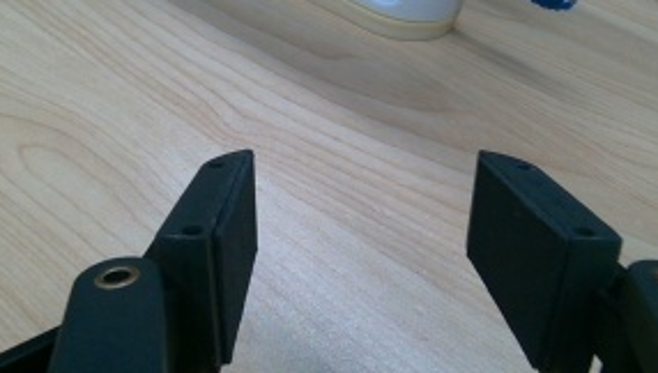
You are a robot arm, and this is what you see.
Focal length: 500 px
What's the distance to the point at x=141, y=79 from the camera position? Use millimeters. 199 mm
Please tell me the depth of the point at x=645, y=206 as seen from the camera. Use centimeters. 19.5 cm
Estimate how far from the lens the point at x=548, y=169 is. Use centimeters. 20.0 cm
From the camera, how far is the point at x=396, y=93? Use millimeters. 217 mm
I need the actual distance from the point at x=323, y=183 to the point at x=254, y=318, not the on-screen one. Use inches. 2.2 in
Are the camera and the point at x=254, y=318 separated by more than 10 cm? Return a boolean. true
